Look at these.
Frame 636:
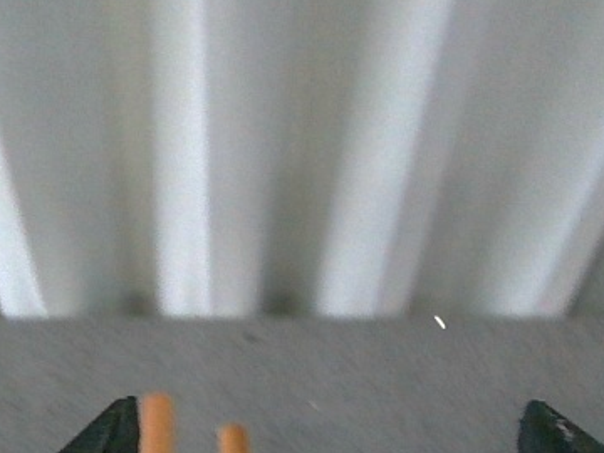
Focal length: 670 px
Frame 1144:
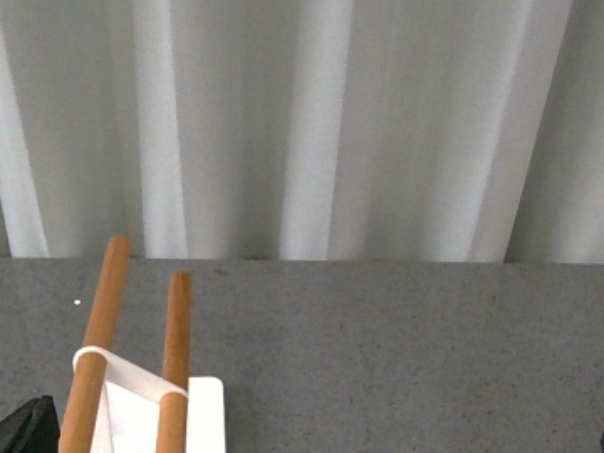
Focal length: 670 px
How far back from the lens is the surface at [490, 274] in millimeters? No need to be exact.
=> The camera is 709 millimeters from the surface at [490, 274].
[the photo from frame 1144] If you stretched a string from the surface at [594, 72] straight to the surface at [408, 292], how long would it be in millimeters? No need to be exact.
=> Just about 269 millimeters.
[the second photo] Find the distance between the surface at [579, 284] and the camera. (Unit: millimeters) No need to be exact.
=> Roughly 702 millimeters from the viewpoint.
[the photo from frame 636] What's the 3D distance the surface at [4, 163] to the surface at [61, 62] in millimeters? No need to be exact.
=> roughly 79 millimeters
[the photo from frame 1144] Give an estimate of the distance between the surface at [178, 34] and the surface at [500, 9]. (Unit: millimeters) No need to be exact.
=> Around 275 millimeters, point to point.
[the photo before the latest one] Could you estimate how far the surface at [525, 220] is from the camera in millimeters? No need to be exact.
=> Roughly 577 millimeters from the viewpoint.
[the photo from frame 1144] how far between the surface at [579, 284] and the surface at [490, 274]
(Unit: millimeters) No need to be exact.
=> It's about 90 millimeters.
